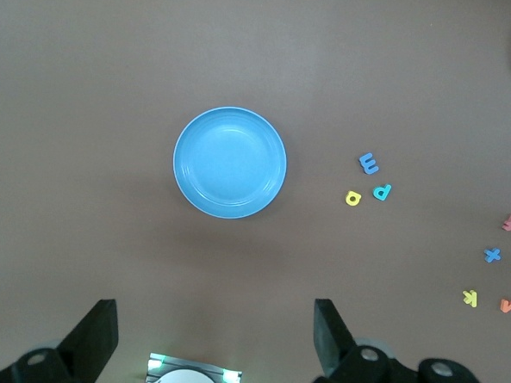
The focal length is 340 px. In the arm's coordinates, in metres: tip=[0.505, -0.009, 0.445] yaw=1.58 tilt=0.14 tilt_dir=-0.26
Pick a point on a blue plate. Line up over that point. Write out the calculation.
Blue plate: pixel (228, 162)
Spot straight below the gripper: (241, 159)
Offset right in the image ≈ -0.022 m
Offset up in the image ≈ -0.005 m
Image right, in the arm's axes = (cos(yaw), sin(yaw)) = (cos(1.58), sin(1.58)) = (-0.009, 1.000)
Image up, in the arm's axes = (-sin(yaw), cos(yaw)) = (-1.000, -0.009)
Move = offset right × image right + offset up × image up = -0.022 × (-0.009, 1.000) + (-0.005) × (-1.000, -0.009) = (0.005, -0.022) m
Goal = tip + move = (0.505, -0.009) + (0.005, -0.022) = (0.510, -0.031) m
Distance to move = √(0.005² + (-0.022)²) = 0.023 m
Lined up already (within 0.02 m)? 0.023 ≥ 0.02, so no
